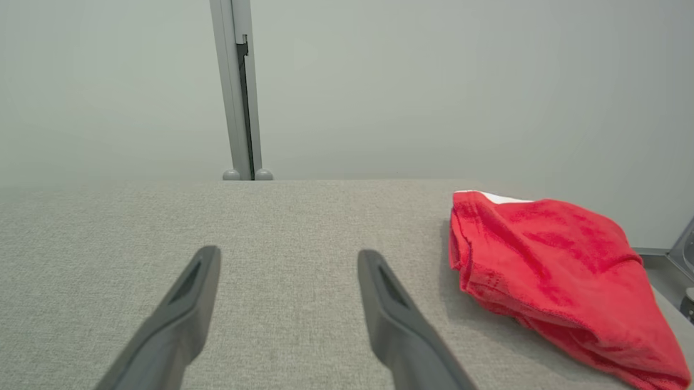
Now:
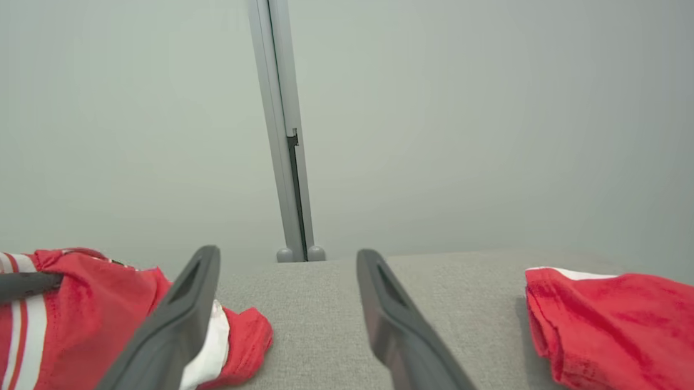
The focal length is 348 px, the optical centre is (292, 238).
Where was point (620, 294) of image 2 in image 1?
[535, 217]
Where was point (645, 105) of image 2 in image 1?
[597, 47]
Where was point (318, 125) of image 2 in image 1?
[270, 32]
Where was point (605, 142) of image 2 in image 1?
[554, 81]
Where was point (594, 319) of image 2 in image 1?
[507, 237]
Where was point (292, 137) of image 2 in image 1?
[242, 45]
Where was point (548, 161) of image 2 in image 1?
[498, 96]
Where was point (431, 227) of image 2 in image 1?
[379, 157]
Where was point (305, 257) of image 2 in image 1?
[252, 178]
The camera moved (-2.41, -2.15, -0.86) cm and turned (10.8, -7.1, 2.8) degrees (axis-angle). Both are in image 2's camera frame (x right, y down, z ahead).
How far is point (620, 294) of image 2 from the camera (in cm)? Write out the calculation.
Same point in image 1: (535, 217)
Lens distortion: too large to triangulate
Estimated depth: about 26.5 cm
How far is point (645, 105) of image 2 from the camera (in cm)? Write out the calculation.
Same point in image 1: (597, 47)
Lens distortion: too large to triangulate
Estimated depth: about 55.4 cm
